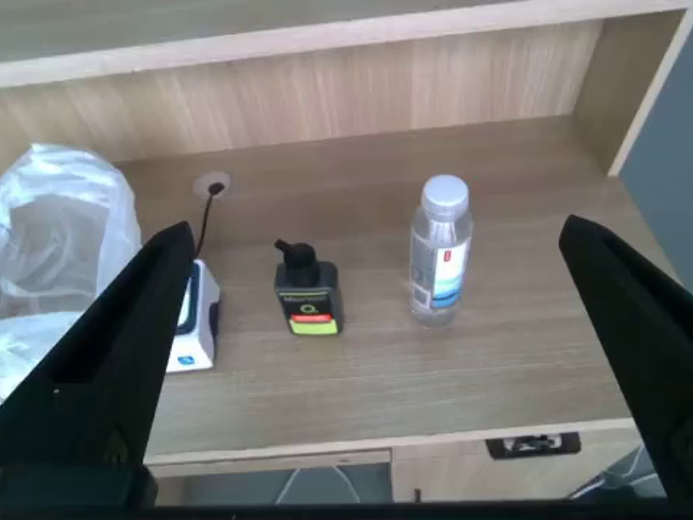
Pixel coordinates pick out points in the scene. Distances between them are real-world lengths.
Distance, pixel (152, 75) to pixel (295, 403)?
47.4 cm.
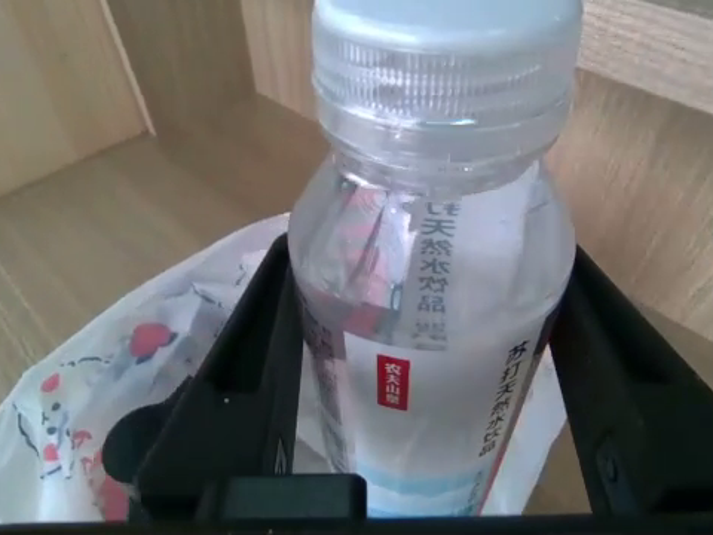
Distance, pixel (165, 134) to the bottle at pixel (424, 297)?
53.9 cm.
